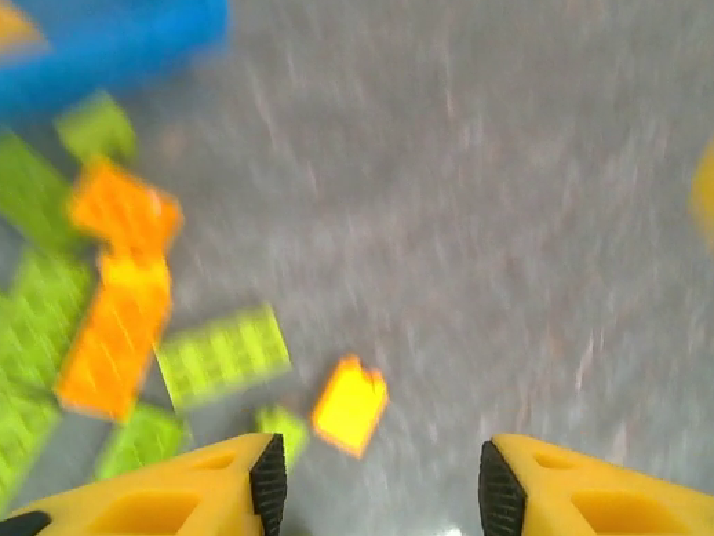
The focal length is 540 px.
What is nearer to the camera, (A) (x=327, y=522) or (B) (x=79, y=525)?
(B) (x=79, y=525)

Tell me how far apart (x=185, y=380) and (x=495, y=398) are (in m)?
0.195

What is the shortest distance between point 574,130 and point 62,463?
1.348 feet

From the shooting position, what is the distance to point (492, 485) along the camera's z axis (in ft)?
0.282

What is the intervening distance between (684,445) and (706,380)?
0.057 m

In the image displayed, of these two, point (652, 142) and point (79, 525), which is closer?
point (79, 525)

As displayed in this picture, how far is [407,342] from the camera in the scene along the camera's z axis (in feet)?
1.123

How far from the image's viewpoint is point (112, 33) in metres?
0.269

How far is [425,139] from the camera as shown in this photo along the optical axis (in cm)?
38.0

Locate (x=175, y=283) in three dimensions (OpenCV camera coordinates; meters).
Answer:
(-0.101, 0.008, 0.307)

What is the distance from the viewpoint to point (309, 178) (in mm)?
346

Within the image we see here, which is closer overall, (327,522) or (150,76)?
(327,522)

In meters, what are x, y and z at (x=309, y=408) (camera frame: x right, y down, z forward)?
(-0.027, 0.081, 0.315)

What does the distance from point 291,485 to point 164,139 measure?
212 mm

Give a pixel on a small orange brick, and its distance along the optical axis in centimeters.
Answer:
(350, 405), 30.7 centimeters

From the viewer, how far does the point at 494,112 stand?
0.404 m

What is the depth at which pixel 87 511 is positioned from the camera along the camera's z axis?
6.5 cm

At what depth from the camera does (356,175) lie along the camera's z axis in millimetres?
357
